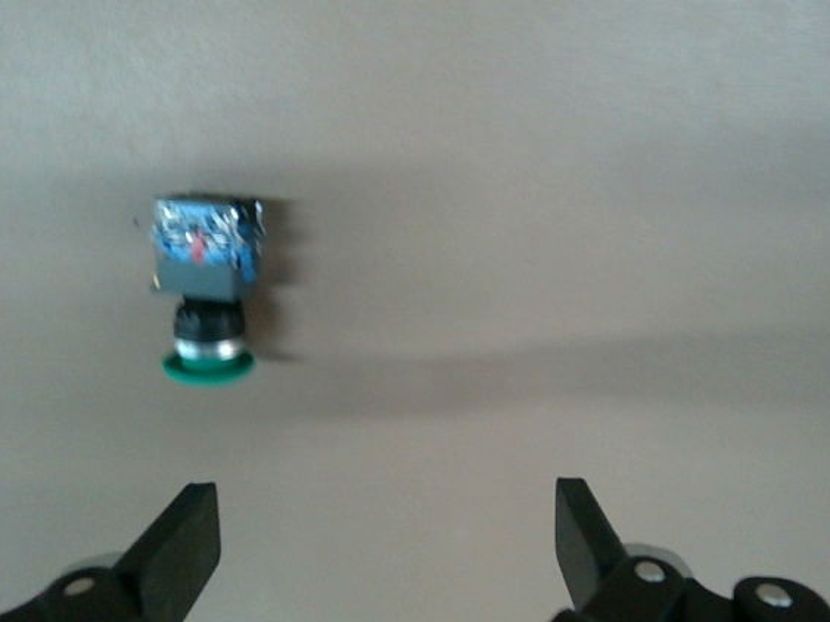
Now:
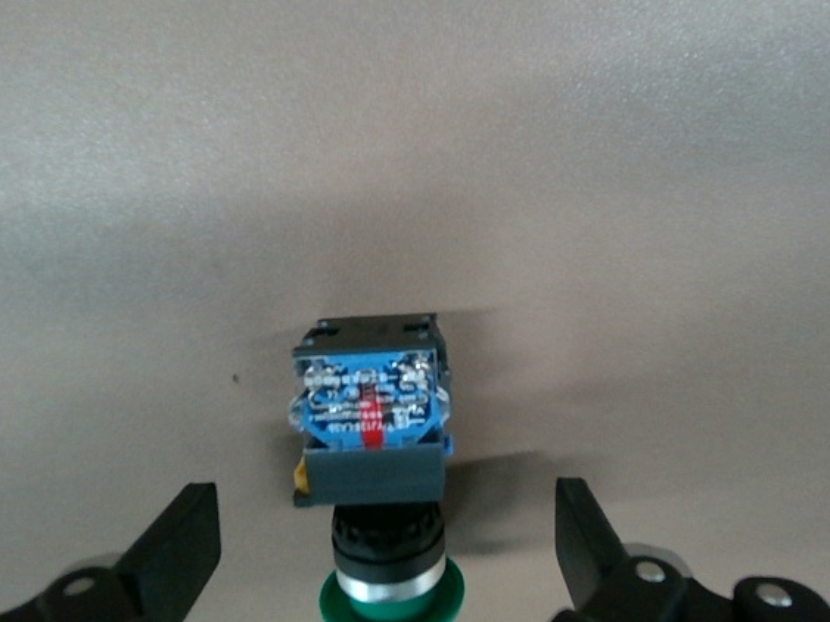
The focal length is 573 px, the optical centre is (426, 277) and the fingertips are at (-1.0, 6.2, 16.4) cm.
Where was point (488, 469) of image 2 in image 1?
[287, 308]
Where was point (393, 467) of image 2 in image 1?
[207, 277]
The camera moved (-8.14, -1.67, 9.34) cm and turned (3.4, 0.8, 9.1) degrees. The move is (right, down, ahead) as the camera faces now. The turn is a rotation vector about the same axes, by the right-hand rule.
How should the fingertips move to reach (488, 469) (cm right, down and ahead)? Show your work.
Match in image 1: (287, 308)
Lens distortion: small
With the camera's turn undone = (287, 308) rotated by (-3.4, -0.8, -9.1) degrees = (287, 365)
Parallax in x = 287 - 488 = -201 px
Pixels from centre = 287 - 426 = -139 px
Depth = (focal length × move right - pixels from centre × move ahead) / parallax = (573 × (-8.14) - (-139) × 9.34) / (-201) = (-4664.22 - (-1298.26)) / (-201) = -3365.96 / (-201) = 16.7 cm
Right of the camera = (x - centre x) × depth / focal length = (488 - 426) × 16.7 / 573 = 1.8 cm
Down from the camera = (y - centre y) × depth / focal length = (469 - 277) × 16.7 / 573 = 5.6 cm
From the fingertips = (right, down, depth) - fingertips = (1.8, 5.6, 16.7) - (-1.0, 6.2, 16.4) = (2.8, -0.6, 0.3) cm
Between the fingers? maybe
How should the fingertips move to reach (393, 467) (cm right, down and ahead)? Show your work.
Match in image 1: (207, 277)
Lens distortion: small
With the camera's turn undone = (207, 277) rotated by (-3.4, -0.8, -9.1) degrees = (203, 347)
Parallax in x = 203 - 393 = -190 px
Pixels from centre = 203 - 426 = -223 px
Depth = (focal length × move right - pixels from centre × move ahead) / parallax = (573 × (-8.14) - (-223) × 9.34) / (-190) = (-4664.22 - (-2082.82)) / (-190) = -2581.4 / (-190) = 13.6 cm
Right of the camera = (x - centre x) × depth / focal length = (393 - 426) × 13.6 / 573 = -0.8 cm
Down from the camera = (y - centre y) × depth / focal length = (467 - 277) × 13.6 / 573 = 4.5 cm
From the fingertips = (right, down, depth) - fingertips = (-0.8, 4.5, 13.6) - (-1.0, 6.2, 16.4) = (0.2, -1.7, -2.8) cm
Between the fingers? no
